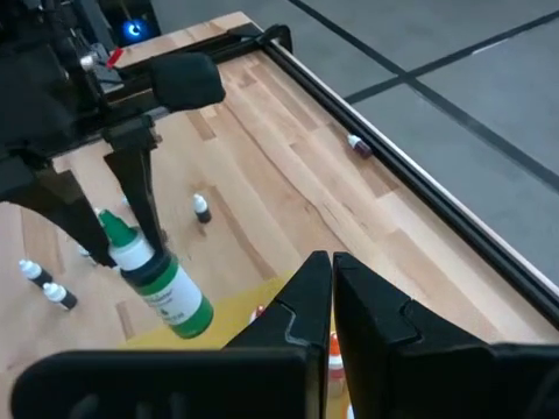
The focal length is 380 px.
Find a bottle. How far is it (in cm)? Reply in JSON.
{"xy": [154, 272], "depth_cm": 25.2}
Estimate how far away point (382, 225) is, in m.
0.497
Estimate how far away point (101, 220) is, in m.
0.236
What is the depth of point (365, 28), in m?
2.520
